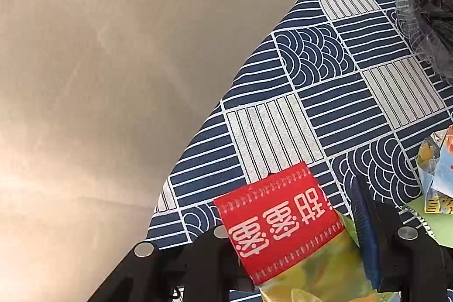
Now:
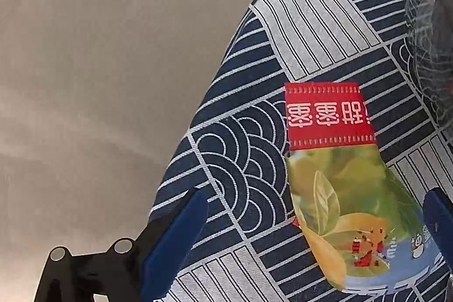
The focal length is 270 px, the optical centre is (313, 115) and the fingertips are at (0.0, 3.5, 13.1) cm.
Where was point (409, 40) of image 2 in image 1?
[396, 8]
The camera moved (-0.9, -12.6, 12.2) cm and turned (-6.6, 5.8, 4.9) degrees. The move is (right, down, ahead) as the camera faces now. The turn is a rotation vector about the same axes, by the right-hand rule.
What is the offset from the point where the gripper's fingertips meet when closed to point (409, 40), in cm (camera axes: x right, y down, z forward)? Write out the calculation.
In image 1: (396, 8)
Lens distortion: too large to triangulate
Depth by eye ~ 18.4 cm
Right of the camera ~ 7.0 cm
Down from the camera ~ -5.5 cm
Offset = (right, down, depth) - fingertips = (7.0, -5.5, 18.4) - (0.0, 3.5, 13.1) = (7.0, -9.0, 5.3) cm
Between the fingers? no
